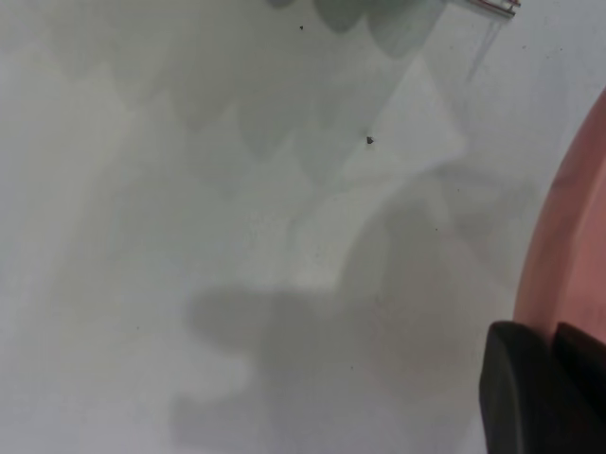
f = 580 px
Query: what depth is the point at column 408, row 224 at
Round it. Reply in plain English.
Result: Around 13 in.
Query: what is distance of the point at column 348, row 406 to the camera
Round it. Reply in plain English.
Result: Close to 13 in.
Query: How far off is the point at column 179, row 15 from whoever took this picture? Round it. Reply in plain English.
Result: Maybe 14 in.
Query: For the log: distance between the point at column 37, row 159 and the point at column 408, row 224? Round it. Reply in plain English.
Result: Somewhere around 8 in.
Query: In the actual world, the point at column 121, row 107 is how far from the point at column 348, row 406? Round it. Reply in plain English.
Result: ~8 in
